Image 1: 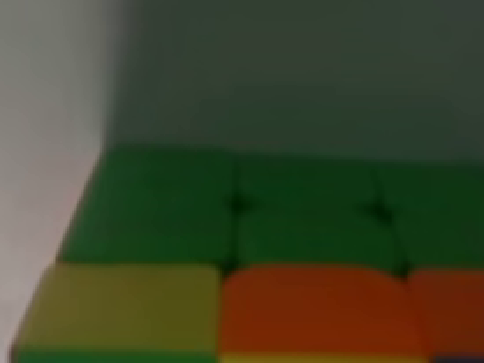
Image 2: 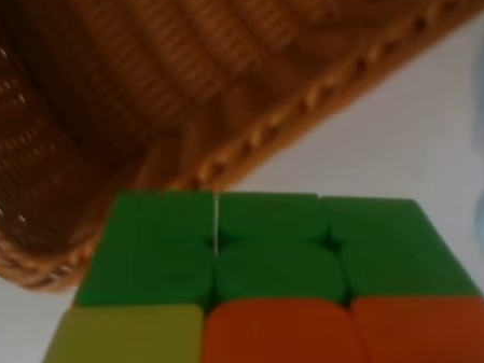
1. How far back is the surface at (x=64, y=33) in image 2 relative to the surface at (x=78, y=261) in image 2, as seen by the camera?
Around 3.4 in
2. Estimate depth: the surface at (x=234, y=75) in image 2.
Around 12.5 in
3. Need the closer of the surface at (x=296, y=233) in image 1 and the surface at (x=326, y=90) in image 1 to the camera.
The surface at (x=296, y=233) in image 1
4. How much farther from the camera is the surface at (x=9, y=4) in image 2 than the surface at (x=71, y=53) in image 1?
7.0 in
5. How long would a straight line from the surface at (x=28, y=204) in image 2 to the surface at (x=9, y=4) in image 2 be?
Around 4.6 in
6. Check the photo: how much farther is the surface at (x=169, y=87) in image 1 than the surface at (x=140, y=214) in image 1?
Around 0.8 in
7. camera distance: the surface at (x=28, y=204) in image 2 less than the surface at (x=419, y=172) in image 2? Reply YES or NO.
YES
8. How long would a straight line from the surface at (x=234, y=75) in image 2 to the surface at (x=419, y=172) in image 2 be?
Around 4.0 in
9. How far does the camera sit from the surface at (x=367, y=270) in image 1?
Around 4.6 in
